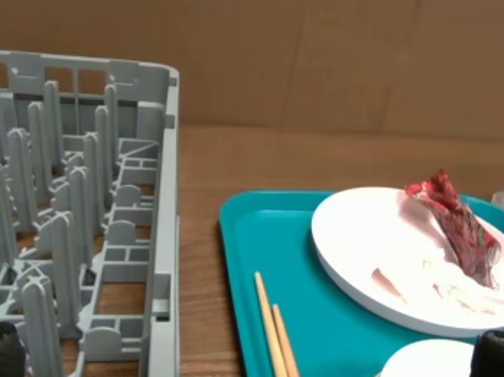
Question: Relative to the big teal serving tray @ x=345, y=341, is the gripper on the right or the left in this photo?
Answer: left

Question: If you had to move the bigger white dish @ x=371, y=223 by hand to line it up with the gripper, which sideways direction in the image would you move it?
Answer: left

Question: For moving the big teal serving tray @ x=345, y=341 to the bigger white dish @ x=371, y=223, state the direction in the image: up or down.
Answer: up

